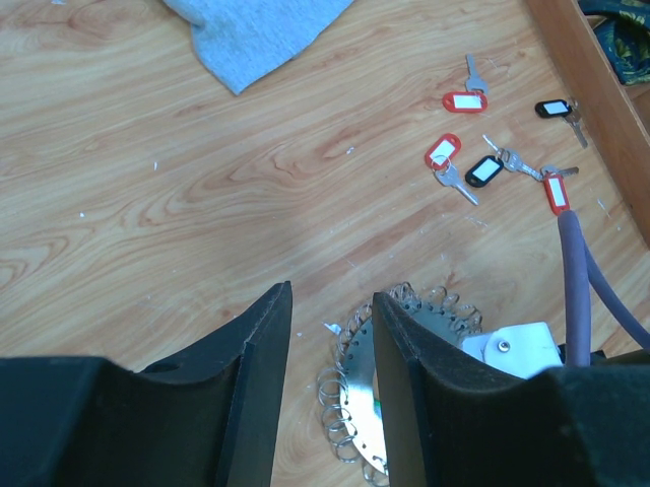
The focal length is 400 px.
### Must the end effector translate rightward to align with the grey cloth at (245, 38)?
Nope.

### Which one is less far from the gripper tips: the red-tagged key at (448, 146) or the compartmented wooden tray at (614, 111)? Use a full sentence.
Of the red-tagged key at (448, 146) and the compartmented wooden tray, the one with less distance to the fingertips is the red-tagged key.

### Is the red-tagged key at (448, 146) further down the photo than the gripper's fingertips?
Nope.

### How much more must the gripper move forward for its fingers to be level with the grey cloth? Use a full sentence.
Moving straight along its axis, the tool tip reaches the level of the grey cloth after 273 millimetres.

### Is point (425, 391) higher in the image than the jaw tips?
Nope.

